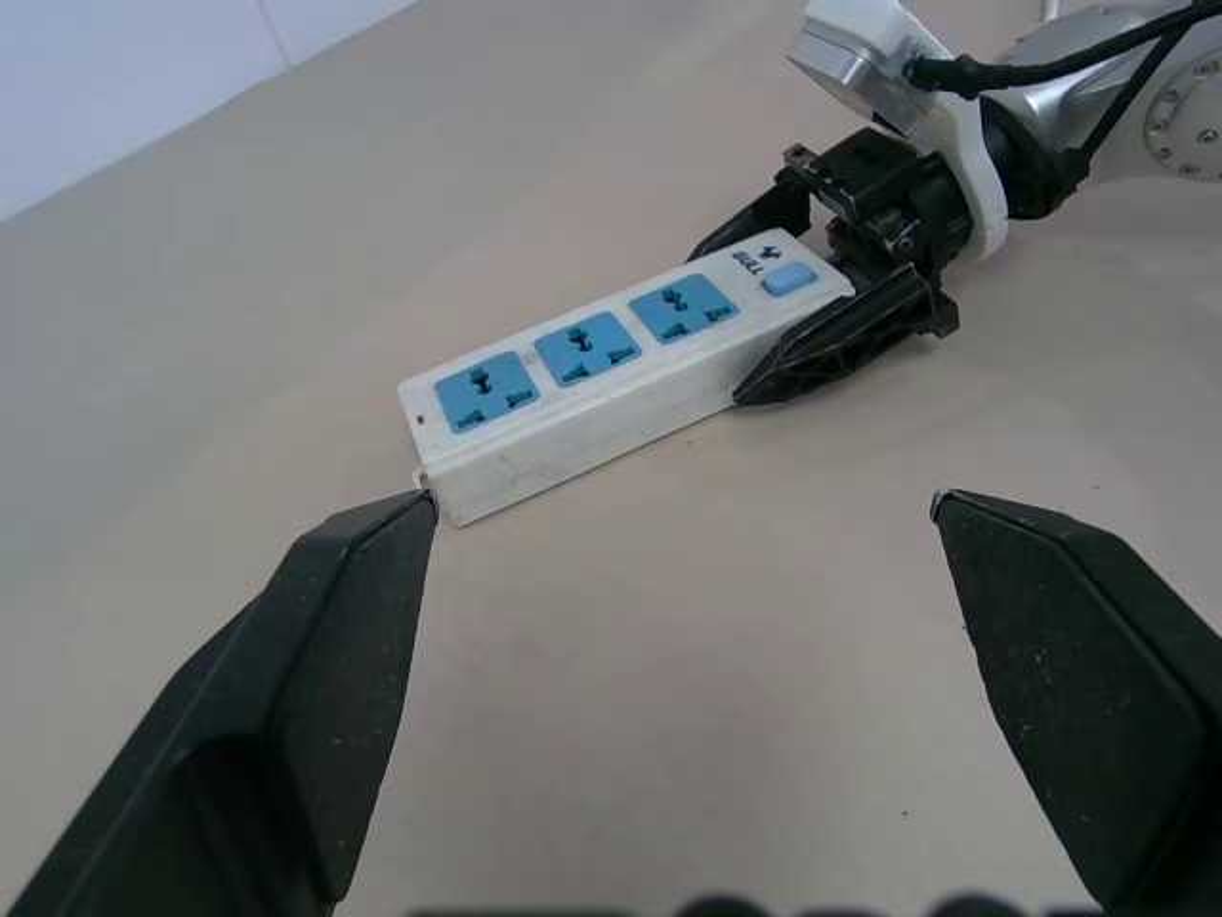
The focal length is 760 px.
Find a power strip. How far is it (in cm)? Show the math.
Position in the image: (548, 402)
Edges: (421, 458), (844, 277)
Apparent span = √((844 - 421)² + (458 - 277)²) = 460 px
Physical span ≈ 16.9 cm
Depth = focal length · physical span / apparent span = 760 · 16.9 / 460 = 27.9 cm
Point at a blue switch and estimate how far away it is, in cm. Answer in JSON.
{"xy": [791, 276], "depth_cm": 28.8}
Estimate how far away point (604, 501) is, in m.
0.277
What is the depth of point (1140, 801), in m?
0.064
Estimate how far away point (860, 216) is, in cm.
27.0
